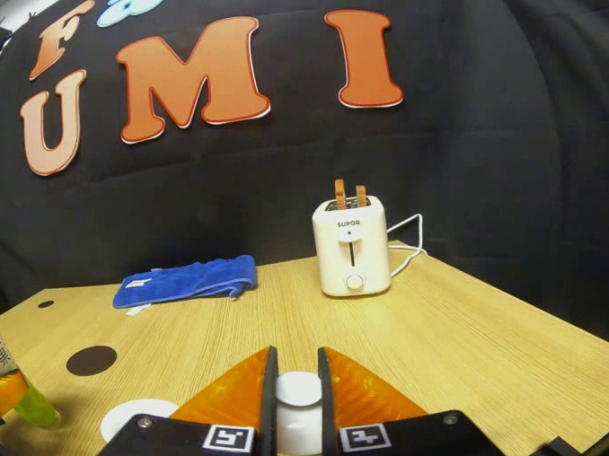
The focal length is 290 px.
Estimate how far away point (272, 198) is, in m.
0.634
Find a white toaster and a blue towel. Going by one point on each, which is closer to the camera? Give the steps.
White toaster: pixel (348, 228), depth ≈ 41.5 cm
Blue towel: pixel (225, 276), depth ≈ 55.1 cm
Depths: 41.5 < 55.1
Closer to the camera: white toaster
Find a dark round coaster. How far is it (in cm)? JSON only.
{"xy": [93, 358], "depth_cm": 30.5}
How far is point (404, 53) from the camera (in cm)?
54.8
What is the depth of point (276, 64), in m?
0.559
